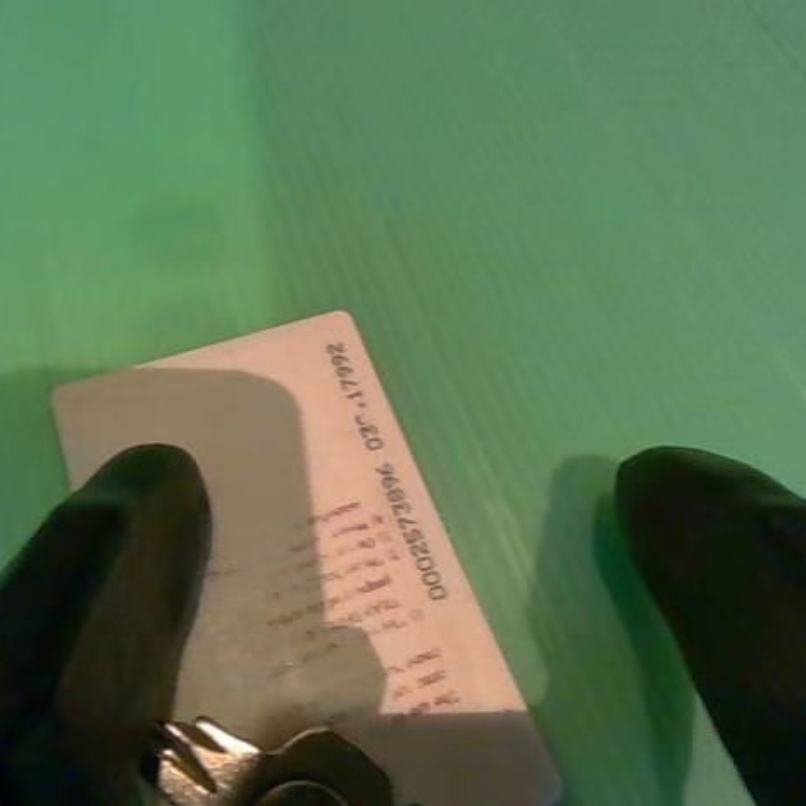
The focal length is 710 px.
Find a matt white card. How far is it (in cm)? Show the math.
Location: (340, 619)
Endpoints: (186, 650), (445, 533)
Apparent size = √((445 − 186)² + (650 − 533)²) = 284 px
Physical size ≈ 4.0 cm
Distance = focal length × physical size / apparent size = 710 × 4.0 / 284 = 10.0 cm
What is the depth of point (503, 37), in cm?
14.6
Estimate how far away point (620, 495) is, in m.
0.11
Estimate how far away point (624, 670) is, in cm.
10.0
